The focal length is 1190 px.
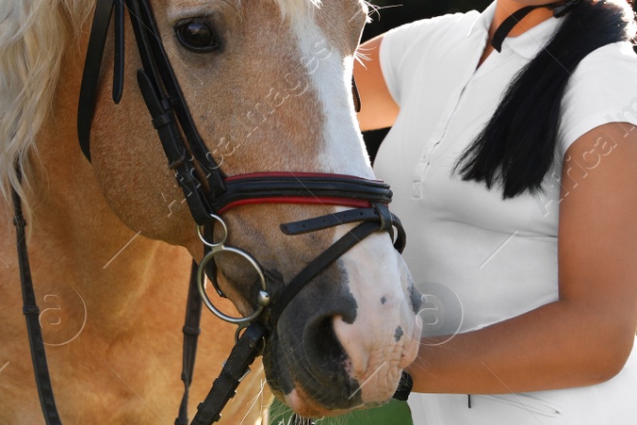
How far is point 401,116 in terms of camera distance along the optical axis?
2.06m

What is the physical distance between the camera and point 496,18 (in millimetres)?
1987

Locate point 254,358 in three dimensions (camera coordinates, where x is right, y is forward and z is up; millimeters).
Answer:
(-95, 1773, -214)

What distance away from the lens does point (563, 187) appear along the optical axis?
68.1 inches

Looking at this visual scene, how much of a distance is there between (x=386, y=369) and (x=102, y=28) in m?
0.71

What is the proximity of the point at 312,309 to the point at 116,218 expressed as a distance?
0.62 m

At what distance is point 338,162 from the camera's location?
1.64m

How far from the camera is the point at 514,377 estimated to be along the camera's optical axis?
1693 millimetres

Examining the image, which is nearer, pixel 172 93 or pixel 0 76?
pixel 172 93

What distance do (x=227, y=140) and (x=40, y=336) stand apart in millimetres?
640

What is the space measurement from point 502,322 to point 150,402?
0.80 metres

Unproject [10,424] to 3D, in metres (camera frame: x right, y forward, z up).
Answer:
(-0.57, 2.22, -0.39)

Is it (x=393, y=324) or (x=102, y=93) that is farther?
(x=102, y=93)

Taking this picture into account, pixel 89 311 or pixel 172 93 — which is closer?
pixel 172 93

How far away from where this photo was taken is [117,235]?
6.89 feet

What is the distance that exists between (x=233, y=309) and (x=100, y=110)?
44cm

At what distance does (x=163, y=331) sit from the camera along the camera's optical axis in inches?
88.6

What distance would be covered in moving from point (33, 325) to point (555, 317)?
0.94 m

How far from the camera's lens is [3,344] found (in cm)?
221

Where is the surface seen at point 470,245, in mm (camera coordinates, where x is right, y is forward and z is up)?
(236, 1888, -50)

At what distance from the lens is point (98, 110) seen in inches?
75.3
